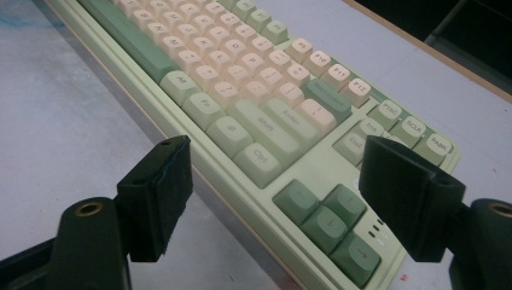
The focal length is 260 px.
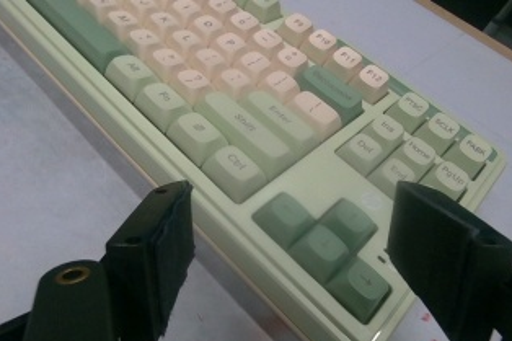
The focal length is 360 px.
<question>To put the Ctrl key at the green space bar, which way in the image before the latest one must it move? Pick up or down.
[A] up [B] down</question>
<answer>[A]</answer>
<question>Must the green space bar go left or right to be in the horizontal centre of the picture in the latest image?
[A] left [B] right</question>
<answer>[B]</answer>
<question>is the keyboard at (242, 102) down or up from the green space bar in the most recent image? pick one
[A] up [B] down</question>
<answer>[B]</answer>
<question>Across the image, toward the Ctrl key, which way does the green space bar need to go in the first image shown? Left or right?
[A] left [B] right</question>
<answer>[B]</answer>
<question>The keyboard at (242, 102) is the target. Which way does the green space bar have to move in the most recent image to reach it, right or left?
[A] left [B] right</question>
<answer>[B]</answer>
